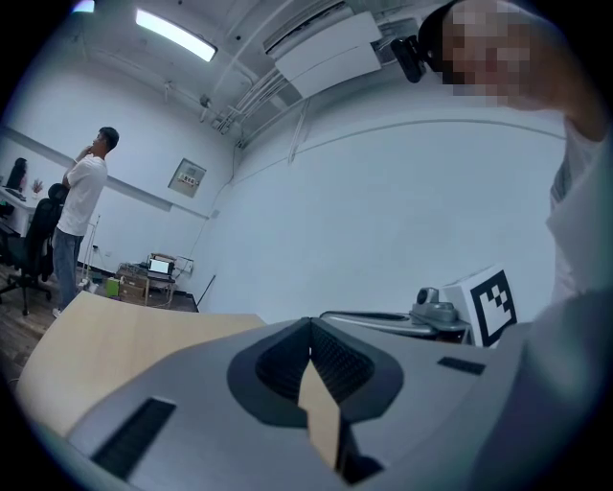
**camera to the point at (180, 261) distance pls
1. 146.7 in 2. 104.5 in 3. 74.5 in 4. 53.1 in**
3. 74.5 in

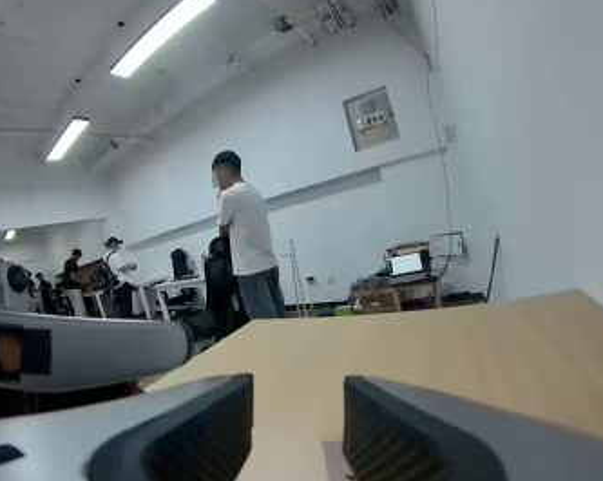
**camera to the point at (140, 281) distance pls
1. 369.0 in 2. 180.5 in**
2. 180.5 in

